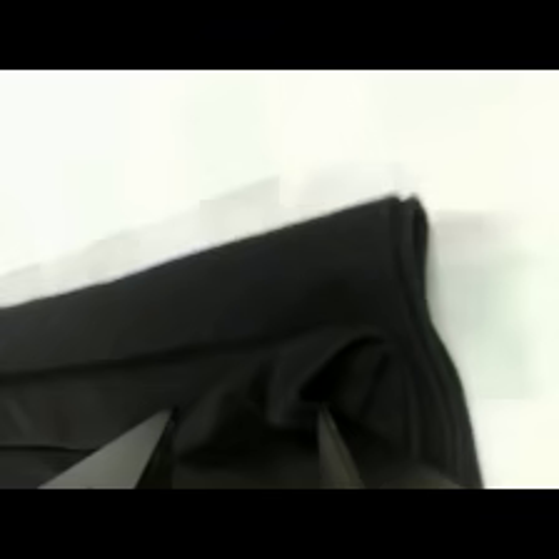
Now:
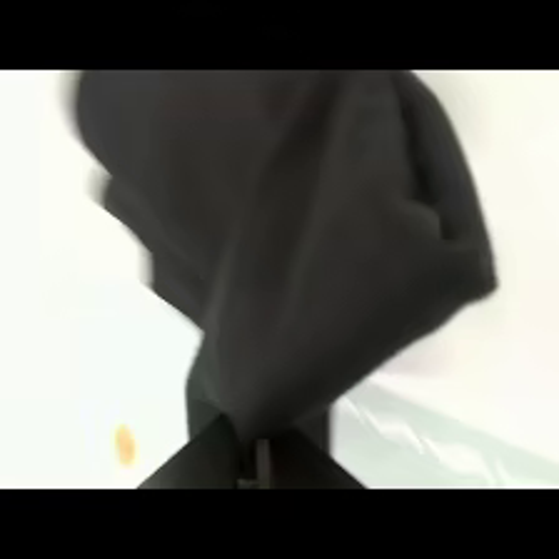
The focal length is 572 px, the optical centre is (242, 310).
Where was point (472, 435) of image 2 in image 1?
out of view
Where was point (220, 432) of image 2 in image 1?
on the gripper
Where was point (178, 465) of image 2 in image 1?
on the gripper
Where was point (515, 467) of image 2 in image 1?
out of view
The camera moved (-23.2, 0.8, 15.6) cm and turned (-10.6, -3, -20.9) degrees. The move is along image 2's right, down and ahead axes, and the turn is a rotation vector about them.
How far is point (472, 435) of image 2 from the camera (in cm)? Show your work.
Same point in image 1: out of view, so can't triangulate
Depth by eye ≈ 27.1 cm
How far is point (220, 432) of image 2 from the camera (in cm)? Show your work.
Same point in image 1: it moves with the camera, so can't triangulate
Depth by eye ≈ 16.5 cm
